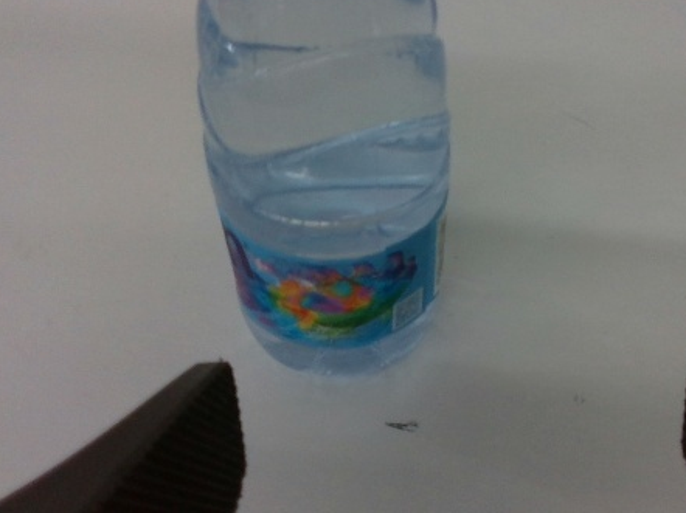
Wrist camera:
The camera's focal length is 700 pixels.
If the gripper were to line up with the bottle at <328, 172>, would it shift left or right?
A. left
B. right
A
